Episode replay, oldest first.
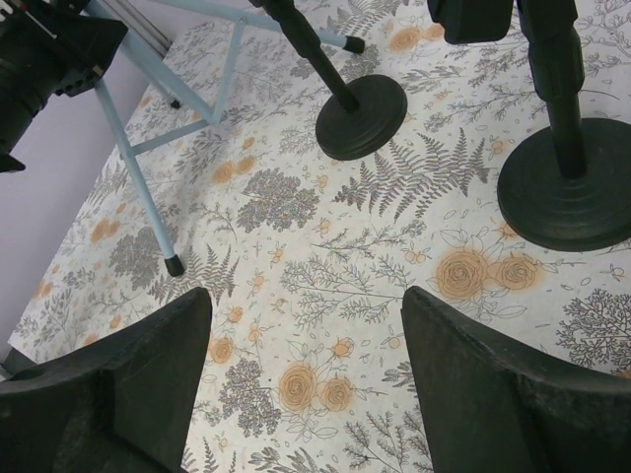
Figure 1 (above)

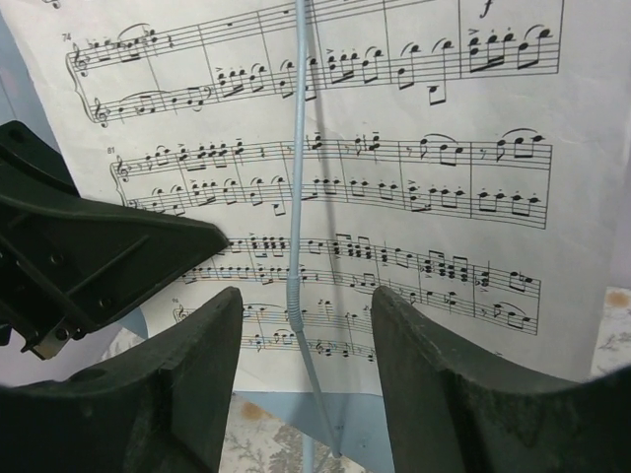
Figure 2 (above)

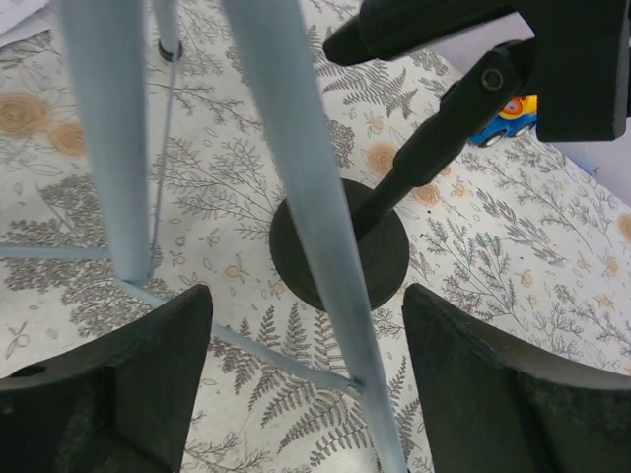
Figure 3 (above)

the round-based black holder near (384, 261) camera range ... 0.319 m
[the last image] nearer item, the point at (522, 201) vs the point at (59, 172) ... the point at (59, 172)
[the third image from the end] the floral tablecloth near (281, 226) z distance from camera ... 0.480 m
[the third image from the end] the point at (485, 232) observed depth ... 0.350 m
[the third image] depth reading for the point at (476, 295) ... 0.354 m
